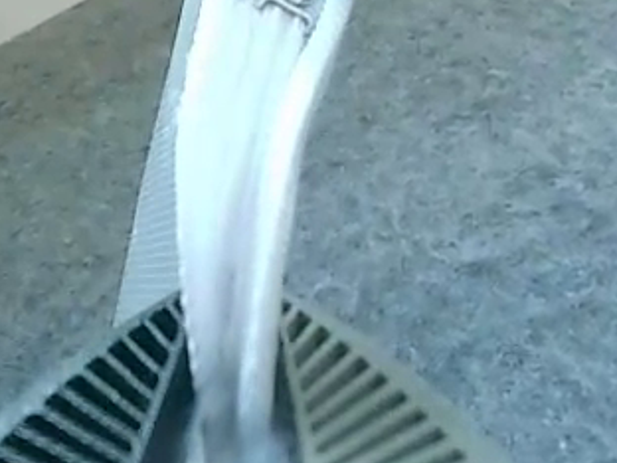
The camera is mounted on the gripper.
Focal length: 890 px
### So how far away from us is the point at [6, 80] in this picture? Report lengths in centimeters.
46.6

### How far is the point at [491, 400] from me, looking through this camera? Report lengths in centimeters.
29.5

### What's the camera's distance to the point at [333, 272]? Report lengths in centimeters.
34.0

### checking depth order, the point at [88, 206] or the point at [82, 370] nearer the camera?
point at [82, 370]

### The point at [586, 430] and the point at [56, 4]: which is further from the camera?
point at [56, 4]

### what's the real distance the point at [56, 4] to the point at [82, 370]
Report lengths in centimeters.
45.7

### Taking depth into account, what's the distance between the point at [88, 206] and the point at [491, 400]? Report lengths in centimeters.
19.4

